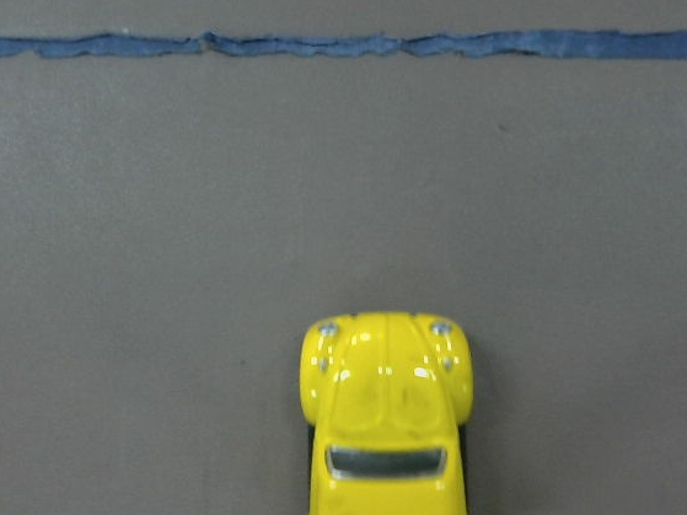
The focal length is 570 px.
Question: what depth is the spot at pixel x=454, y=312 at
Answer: About 17.6 cm

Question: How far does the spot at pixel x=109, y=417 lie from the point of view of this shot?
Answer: About 18.2 cm

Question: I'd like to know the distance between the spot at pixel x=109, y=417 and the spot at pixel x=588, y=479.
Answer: About 14.8 cm

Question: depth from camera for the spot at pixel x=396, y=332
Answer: About 15.0 cm

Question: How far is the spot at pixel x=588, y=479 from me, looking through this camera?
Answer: About 16.7 cm

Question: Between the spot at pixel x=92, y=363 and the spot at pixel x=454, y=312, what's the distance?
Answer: About 11.6 cm

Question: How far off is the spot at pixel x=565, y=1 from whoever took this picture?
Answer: About 18.5 cm

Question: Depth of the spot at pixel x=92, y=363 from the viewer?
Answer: About 18.4 cm

